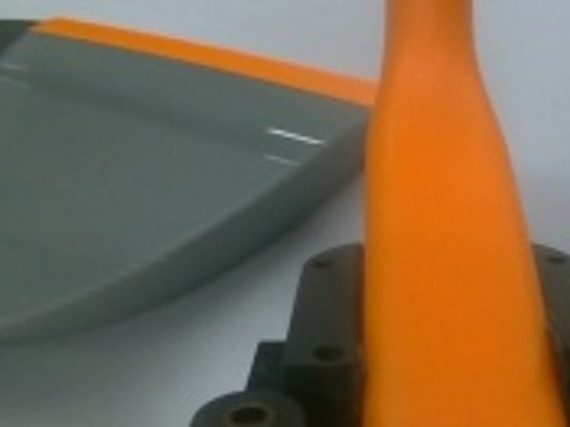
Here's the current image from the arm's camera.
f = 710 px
[request] Give me the range from the camera to the point at (532, 125).
A. 9.1 centimeters B. 4.2 centimeters C. 19.6 centimeters
[reply] C. 19.6 centimeters
[request] Give me the range from the camera to the point at (122, 50).
A. 27.4 centimeters B. 45.9 centimeters
[reply] A. 27.4 centimeters
[request] Give me the range from the camera to the point at (366, 379).
A. 3.9 centimeters B. 8.1 centimeters C. 16.9 centimeters D. 34.9 centimeters
[reply] B. 8.1 centimeters
[request] Give me the range from the camera to the point at (245, 425).
A. 14.3 centimeters B. 7.0 centimeters
[reply] B. 7.0 centimeters
[request] Give me the range from the camera to the point at (324, 389).
A. 16.7 centimeters B. 7.7 centimeters
[reply] B. 7.7 centimeters
[request] Give me the range from the camera to the point at (76, 405).
A. 38.3 centimeters B. 17.6 centimeters
[reply] B. 17.6 centimeters
